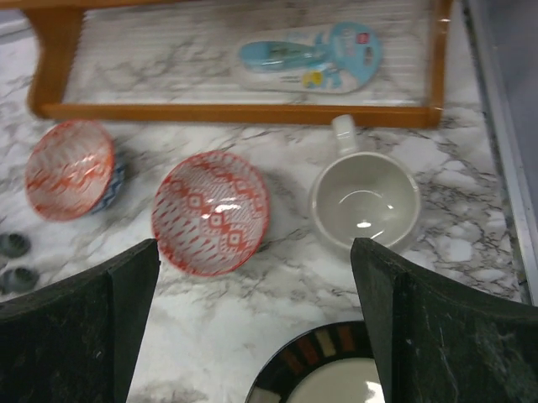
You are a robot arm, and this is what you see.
> quick check: the white mug left or right of the tool tip
Use a full sentence.
Aligning the TCP with the white mug requires a shift to the right.
> How much does the wrist need to advance for the fingertips to be even with the white mug? Report lengths in metres. A rough figure will do. Use a full sentence.
The along-axis distance from the fingertips to the white mug works out to 0.13 meters.
